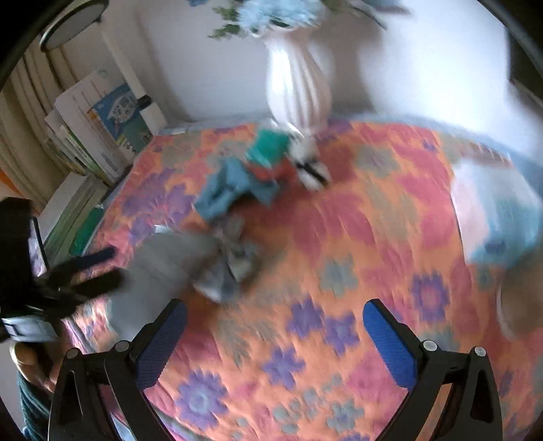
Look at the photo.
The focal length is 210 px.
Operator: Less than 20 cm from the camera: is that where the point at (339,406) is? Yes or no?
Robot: Yes
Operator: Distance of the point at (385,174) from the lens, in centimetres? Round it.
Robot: 20 cm
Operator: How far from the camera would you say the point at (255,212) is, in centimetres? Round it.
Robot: 21 cm
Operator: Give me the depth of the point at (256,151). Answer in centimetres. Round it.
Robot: 19 cm
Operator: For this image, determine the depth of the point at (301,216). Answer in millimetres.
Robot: 195 mm
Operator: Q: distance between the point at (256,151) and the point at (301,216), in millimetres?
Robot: 77 mm
